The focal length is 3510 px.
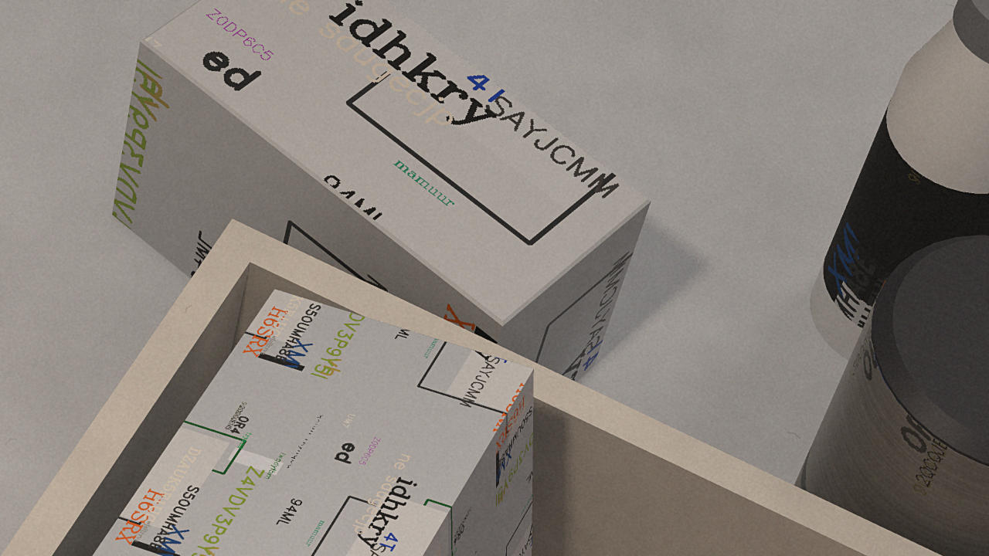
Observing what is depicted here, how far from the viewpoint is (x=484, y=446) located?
2.648 feet

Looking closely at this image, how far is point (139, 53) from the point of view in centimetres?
92.1

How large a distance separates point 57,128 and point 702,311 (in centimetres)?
18.9

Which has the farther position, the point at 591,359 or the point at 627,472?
the point at 591,359

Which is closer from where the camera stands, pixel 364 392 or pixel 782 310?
pixel 364 392

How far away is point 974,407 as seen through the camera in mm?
845

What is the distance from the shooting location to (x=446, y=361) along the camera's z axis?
827mm

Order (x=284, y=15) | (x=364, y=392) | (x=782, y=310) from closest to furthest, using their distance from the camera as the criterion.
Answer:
(x=364, y=392), (x=284, y=15), (x=782, y=310)

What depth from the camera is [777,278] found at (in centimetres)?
100.5

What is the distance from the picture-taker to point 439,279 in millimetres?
888

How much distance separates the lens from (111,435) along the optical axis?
83.5cm

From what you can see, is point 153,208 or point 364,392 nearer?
point 364,392

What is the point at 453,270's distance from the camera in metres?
0.889

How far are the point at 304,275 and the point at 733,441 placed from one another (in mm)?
151

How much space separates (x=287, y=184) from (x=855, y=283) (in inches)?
6.60

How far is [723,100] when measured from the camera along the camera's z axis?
1045 millimetres

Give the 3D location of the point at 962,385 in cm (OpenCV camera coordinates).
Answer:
(11.3, 2.6, 84.8)

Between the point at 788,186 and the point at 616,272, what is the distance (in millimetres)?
113

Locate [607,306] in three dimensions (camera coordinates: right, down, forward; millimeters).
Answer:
(31, 8, 946)

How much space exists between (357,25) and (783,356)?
15.7 cm

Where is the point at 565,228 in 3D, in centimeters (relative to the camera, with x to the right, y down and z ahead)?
(1.8, -1.3, 90.5)

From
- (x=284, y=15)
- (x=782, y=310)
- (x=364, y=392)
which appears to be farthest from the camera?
(x=782, y=310)

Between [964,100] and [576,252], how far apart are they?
0.357 ft
